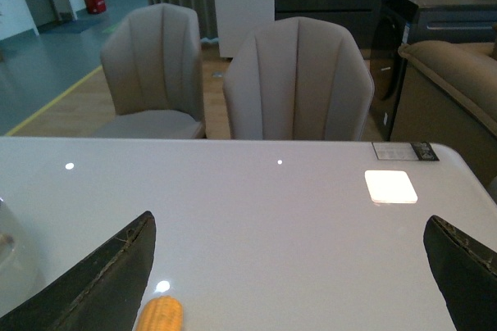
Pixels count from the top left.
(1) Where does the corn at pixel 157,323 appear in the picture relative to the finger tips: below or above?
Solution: The corn at pixel 157,323 appears below the finger tips in the picture.
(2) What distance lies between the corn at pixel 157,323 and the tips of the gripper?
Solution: Around 34.7 cm, I'd say.
